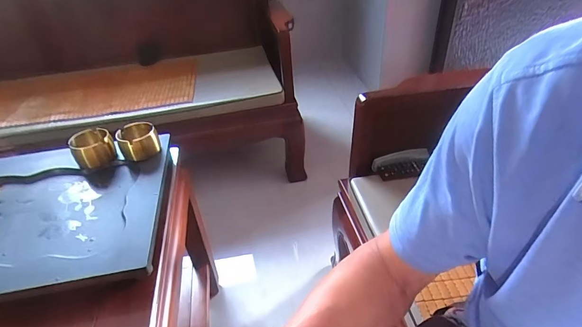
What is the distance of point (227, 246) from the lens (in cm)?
137.5

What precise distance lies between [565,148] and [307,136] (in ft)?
5.499

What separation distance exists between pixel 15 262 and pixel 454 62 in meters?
1.808

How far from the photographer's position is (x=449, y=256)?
0.325 metres

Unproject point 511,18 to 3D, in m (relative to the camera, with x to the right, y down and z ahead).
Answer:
(1.008, -0.663, 1.617)

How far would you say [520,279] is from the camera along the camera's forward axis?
0.858 feet

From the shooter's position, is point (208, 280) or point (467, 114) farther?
point (208, 280)

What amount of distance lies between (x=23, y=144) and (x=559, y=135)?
1.500m

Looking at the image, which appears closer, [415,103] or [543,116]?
[543,116]

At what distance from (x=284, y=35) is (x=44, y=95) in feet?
3.164

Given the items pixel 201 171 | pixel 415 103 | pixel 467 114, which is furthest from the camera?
pixel 201 171

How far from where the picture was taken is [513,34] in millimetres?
1666

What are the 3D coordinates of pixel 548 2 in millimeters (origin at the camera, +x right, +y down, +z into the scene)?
(1173, -735, 1609)

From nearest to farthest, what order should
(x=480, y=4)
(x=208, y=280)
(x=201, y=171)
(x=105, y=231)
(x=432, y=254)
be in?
(x=432, y=254) < (x=105, y=231) < (x=208, y=280) < (x=201, y=171) < (x=480, y=4)

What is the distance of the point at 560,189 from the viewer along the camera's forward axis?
0.230 m

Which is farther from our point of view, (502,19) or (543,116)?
(502,19)

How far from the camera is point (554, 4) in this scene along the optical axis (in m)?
1.622

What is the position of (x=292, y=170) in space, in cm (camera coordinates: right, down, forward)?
(0.7, 3.1, 149.0)

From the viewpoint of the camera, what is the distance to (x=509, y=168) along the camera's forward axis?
0.244 meters

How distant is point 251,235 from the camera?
1.409 metres

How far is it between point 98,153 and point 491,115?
68.7cm

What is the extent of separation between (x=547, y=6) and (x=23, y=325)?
215.2 cm

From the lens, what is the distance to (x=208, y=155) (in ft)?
4.394
